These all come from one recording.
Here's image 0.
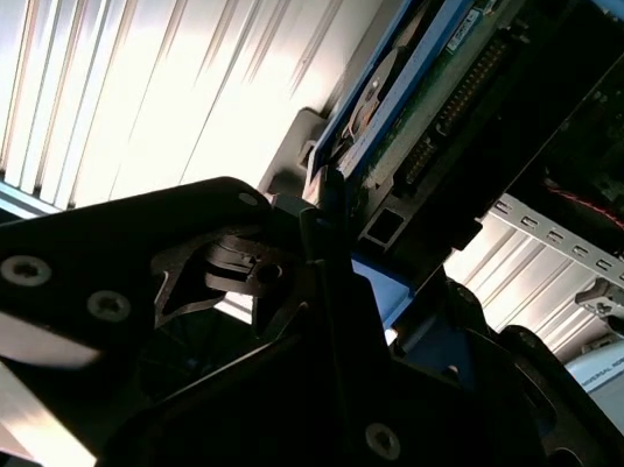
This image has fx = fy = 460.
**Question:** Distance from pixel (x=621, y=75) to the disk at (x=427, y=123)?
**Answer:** about 37.7 centimetres

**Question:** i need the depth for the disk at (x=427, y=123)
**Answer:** about 11.6 centimetres

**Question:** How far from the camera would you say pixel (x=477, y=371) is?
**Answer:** about 9.2 centimetres

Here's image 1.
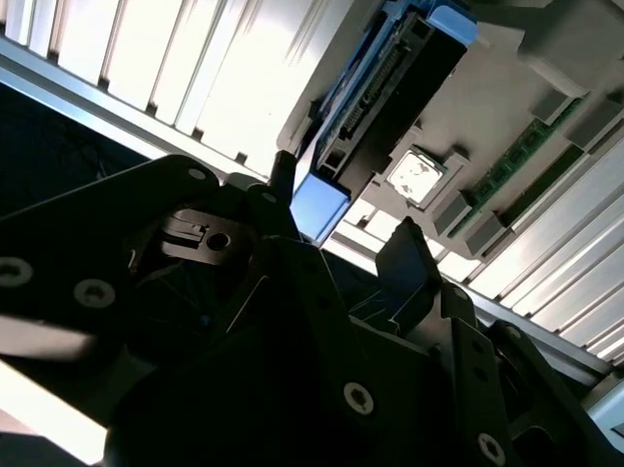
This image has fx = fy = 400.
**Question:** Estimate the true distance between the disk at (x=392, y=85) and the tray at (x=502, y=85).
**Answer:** about 17.7 centimetres

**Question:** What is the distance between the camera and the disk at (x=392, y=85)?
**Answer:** about 14.4 centimetres

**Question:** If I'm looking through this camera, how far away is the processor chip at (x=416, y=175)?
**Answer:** about 30.8 centimetres

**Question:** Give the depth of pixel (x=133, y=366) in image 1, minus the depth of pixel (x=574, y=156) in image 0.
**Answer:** -35.9 centimetres

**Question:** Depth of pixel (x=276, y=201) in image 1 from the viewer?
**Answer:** about 11.8 centimetres

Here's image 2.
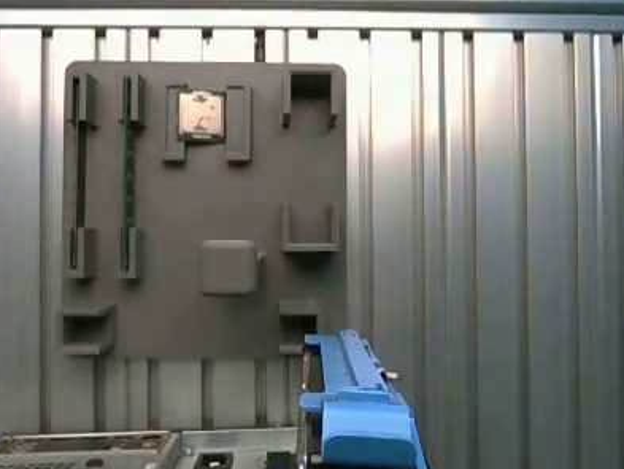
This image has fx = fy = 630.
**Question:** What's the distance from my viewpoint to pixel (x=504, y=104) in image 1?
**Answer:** about 28.4 centimetres

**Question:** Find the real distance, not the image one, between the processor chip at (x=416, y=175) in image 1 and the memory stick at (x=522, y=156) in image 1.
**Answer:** about 7.4 centimetres

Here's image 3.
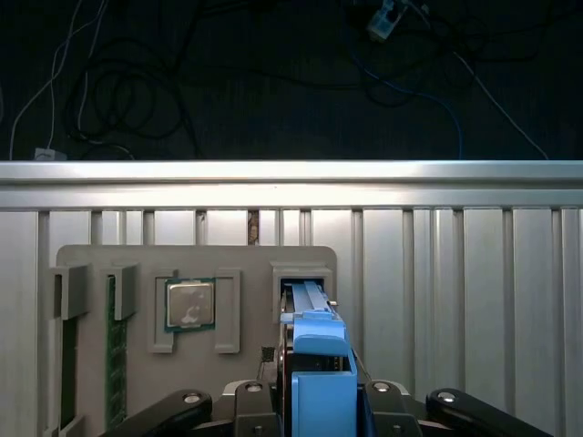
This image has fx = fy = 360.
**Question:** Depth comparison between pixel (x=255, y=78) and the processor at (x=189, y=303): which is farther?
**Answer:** pixel (x=255, y=78)

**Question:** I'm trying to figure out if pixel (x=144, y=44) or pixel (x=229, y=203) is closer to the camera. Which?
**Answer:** pixel (x=229, y=203)

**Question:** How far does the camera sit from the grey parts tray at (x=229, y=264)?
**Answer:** about 26.6 centimetres

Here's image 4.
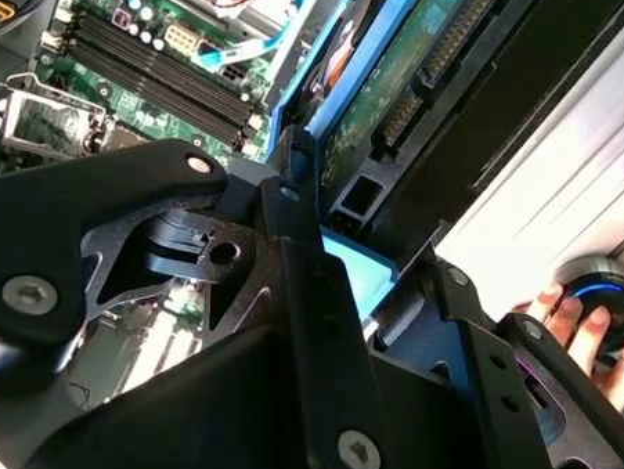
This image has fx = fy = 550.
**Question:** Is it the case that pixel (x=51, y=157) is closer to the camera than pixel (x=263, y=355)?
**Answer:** nope

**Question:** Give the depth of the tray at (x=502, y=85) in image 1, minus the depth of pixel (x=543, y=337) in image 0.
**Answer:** -28.4 centimetres

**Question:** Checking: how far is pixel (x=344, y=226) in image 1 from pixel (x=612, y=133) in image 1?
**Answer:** about 20.8 centimetres

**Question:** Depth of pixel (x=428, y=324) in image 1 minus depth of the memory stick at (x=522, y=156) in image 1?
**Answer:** about -16.9 centimetres

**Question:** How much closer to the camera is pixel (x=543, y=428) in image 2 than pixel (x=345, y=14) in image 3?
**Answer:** 65.0 centimetres

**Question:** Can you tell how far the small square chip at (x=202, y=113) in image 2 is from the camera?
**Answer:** about 45.6 centimetres

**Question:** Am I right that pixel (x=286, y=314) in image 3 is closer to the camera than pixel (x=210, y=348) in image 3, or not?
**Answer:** yep

